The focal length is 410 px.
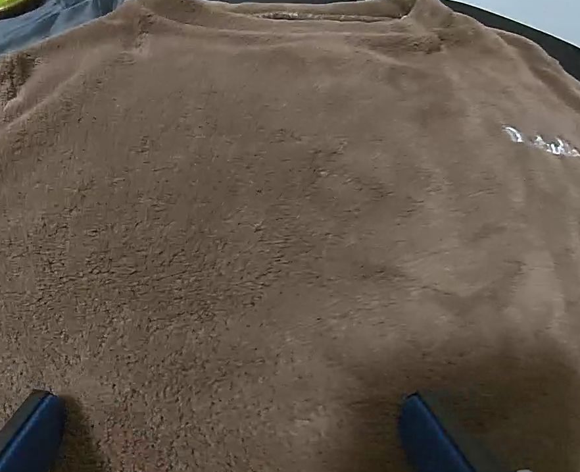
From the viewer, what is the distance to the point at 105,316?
0.114m

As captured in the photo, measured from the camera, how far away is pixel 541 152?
0.672 feet

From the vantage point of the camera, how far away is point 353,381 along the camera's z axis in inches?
4.45

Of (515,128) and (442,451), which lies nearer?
(442,451)

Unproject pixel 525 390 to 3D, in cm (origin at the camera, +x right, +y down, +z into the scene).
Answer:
(8.5, 5.0, 11.8)

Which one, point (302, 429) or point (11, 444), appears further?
point (302, 429)

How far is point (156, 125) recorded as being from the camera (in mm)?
168

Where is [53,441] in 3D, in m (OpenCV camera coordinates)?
(-0.062, 0.054, 0.085)

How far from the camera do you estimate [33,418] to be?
0.258 feet

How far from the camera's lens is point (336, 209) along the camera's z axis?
151mm

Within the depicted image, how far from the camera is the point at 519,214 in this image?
168 mm

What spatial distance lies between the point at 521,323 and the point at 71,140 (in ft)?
0.651

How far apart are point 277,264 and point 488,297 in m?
0.080

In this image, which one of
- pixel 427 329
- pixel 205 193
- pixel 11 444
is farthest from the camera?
pixel 205 193

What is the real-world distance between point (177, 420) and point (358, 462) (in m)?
0.052

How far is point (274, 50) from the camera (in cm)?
21.9

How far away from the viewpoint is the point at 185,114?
0.174m

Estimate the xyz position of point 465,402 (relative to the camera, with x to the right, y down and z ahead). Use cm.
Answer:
(5.8, 5.1, 11.3)

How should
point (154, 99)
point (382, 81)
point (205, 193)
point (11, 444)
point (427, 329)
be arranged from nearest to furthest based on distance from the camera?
point (11, 444) → point (427, 329) → point (205, 193) → point (154, 99) → point (382, 81)

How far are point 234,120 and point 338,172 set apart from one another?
0.052 metres

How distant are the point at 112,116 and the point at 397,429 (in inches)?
6.74

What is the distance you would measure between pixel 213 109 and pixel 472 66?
19.7 centimetres
